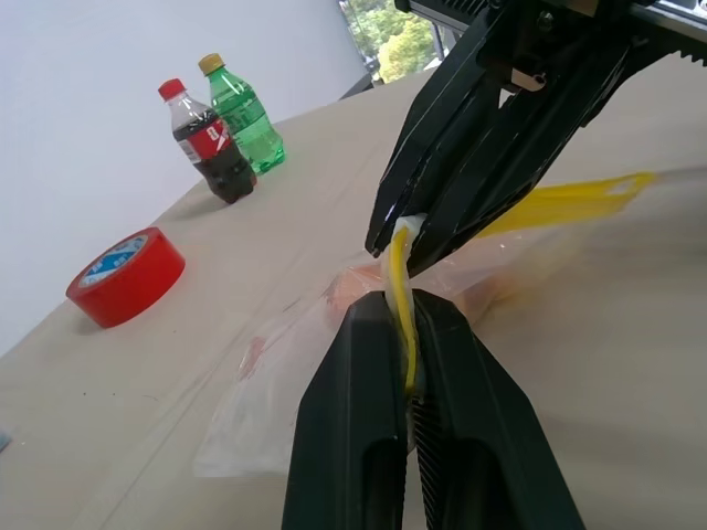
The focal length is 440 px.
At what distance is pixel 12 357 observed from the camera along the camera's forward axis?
1.659 ft

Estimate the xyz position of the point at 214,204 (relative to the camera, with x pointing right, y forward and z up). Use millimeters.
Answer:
(-192, 599, 86)

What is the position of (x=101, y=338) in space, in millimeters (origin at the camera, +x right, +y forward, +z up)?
(-254, 432, -72)

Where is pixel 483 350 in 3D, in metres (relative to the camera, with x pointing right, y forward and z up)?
(0.021, 0.070, -0.014)

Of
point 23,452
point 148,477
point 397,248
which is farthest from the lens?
point 23,452

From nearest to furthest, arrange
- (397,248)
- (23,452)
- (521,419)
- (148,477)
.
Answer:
(521,419), (397,248), (148,477), (23,452)

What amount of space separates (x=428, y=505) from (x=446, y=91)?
9.5cm

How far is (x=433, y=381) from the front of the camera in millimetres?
66

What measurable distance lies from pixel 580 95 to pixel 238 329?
269mm

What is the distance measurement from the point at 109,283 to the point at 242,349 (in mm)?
202

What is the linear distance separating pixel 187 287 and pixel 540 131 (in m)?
0.39

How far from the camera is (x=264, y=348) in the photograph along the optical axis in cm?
28.1

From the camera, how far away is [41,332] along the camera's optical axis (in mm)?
522

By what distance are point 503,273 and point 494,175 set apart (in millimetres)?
137

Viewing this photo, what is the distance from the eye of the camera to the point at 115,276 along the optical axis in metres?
0.42

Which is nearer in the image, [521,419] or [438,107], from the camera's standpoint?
[521,419]

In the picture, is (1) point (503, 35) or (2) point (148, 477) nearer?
(1) point (503, 35)

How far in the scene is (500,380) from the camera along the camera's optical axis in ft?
0.22

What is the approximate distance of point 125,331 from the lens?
41.5 cm

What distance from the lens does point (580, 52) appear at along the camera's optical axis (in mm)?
111

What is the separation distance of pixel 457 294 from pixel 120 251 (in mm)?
393

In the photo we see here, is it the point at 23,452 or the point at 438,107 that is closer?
the point at 438,107

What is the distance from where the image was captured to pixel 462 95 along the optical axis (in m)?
0.11
